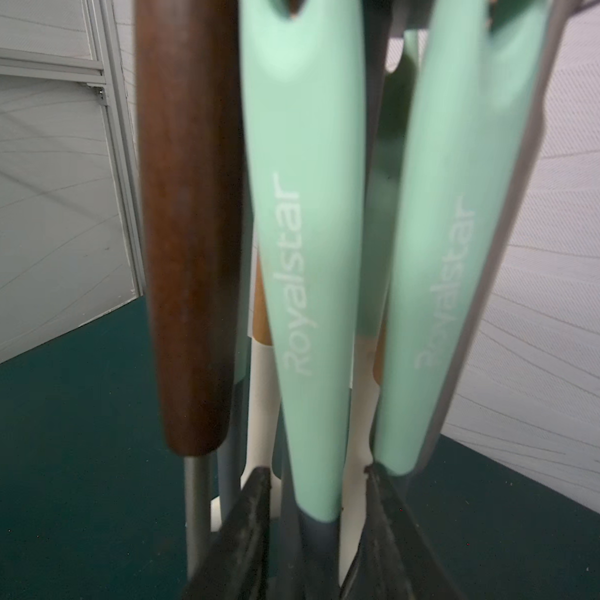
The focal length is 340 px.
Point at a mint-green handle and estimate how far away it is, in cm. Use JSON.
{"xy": [476, 80], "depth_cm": 5.4}
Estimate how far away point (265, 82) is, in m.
0.051
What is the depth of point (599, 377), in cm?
38.1
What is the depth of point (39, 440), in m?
0.425
